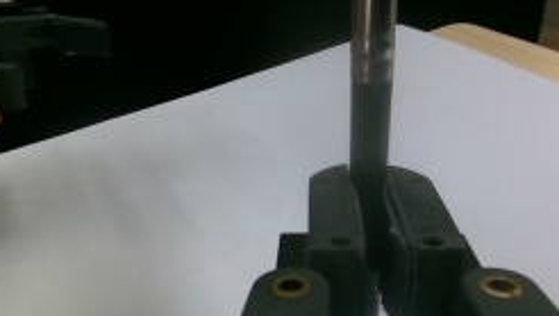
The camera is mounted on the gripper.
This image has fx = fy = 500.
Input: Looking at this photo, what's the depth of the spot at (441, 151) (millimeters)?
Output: 372 millimeters.
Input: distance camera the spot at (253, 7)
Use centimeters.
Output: 86.8 centimeters.
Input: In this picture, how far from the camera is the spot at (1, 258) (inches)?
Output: 14.2 inches.
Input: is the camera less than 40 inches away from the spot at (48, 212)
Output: Yes.
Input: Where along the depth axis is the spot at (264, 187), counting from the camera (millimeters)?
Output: 375 millimeters.
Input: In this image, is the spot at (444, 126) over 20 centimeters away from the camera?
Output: Yes.
